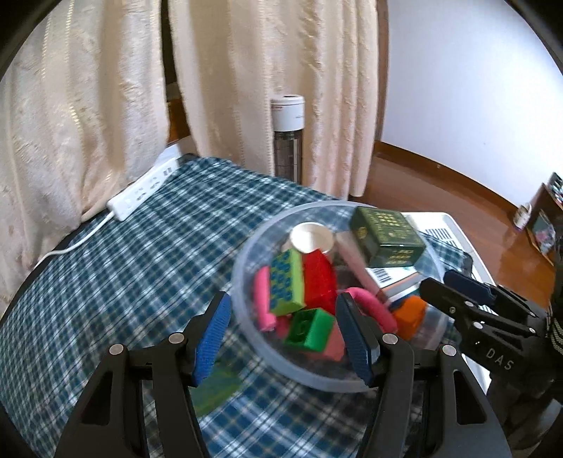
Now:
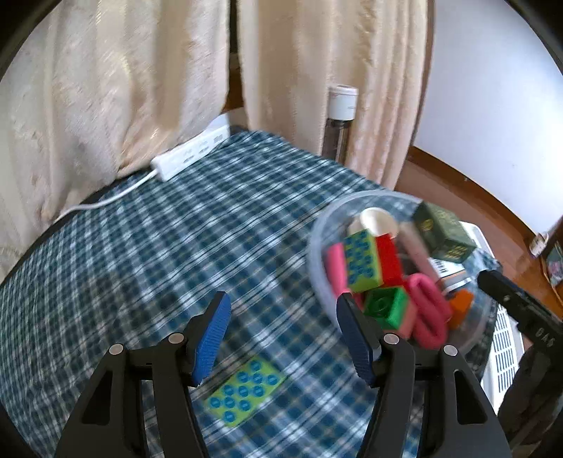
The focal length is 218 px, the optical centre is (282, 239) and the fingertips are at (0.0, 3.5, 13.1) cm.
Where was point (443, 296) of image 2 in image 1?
[385, 308]
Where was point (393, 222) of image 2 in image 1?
[329, 234]
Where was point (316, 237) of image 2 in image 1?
[241, 264]
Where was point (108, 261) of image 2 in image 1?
[79, 302]
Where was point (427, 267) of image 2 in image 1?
[366, 278]
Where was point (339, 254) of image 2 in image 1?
[265, 278]
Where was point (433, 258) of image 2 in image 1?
[372, 267]
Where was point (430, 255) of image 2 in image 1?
[368, 264]
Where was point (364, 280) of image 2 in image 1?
[284, 304]
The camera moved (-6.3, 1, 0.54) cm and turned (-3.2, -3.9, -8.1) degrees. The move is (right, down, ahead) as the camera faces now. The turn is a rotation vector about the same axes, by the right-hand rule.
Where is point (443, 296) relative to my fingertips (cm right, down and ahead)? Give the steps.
In image 1: (385, 308)
Lens distortion: too large to triangulate
Depth by eye ≈ 16.8 cm
Right of the camera ≈ 16.1 cm
Down from the camera ≈ 5.8 cm
Offset = (right, down, depth) - fingertips = (16.1, 5.8, 16.8) - (0.0, 3.5, 13.1) = (16.1, 2.3, 3.7) cm
Between the fingers? no
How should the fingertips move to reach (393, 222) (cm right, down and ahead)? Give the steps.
In image 1: (329, 234)
Lens distortion: too large to triangulate
Depth by eye ≈ 24.1 cm
Right of the camera ≈ 13.6 cm
Down from the camera ≈ -2.0 cm
Offset = (right, down, depth) - fingertips = (13.6, -2.0, 24.1) - (0.0, 3.5, 13.1) = (13.6, -5.5, 11.0) cm
Between the fingers? no
